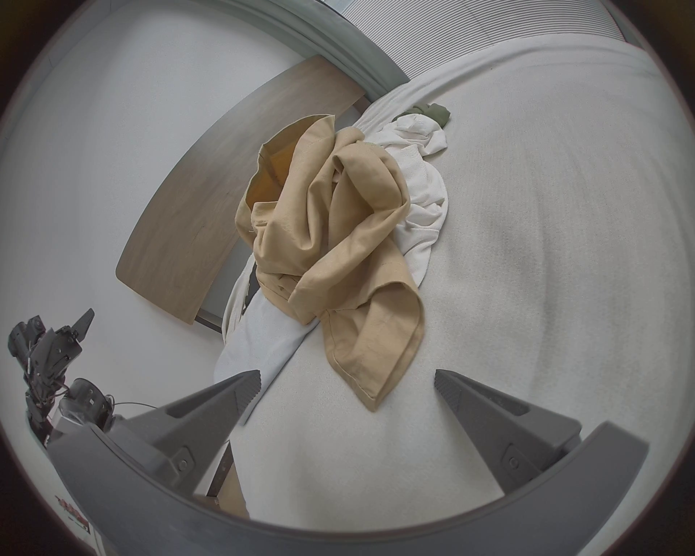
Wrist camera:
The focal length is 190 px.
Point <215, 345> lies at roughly 74.4 cm from the camera.
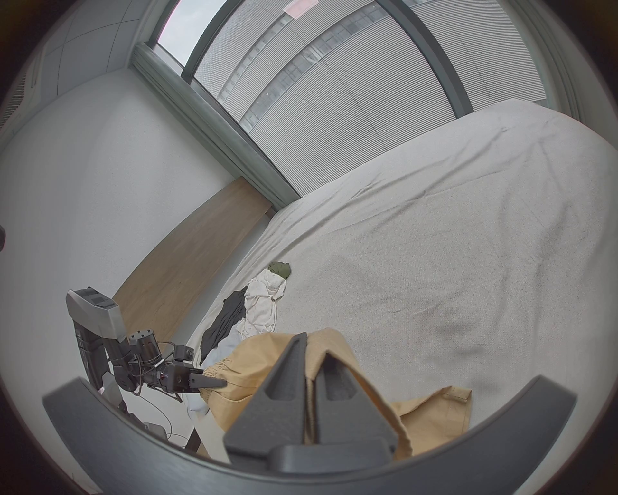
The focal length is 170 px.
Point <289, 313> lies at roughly 42.9 cm from the camera.
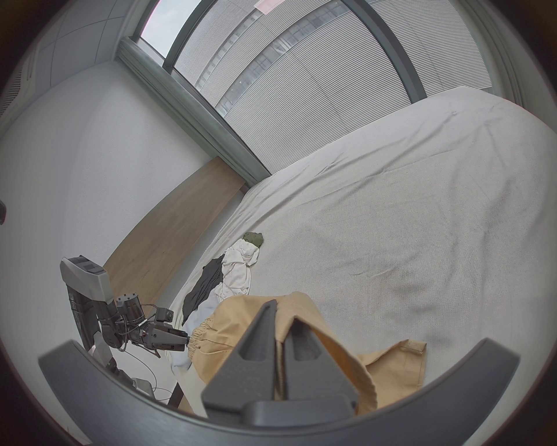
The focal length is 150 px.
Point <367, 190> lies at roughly 37.9 cm from the camera.
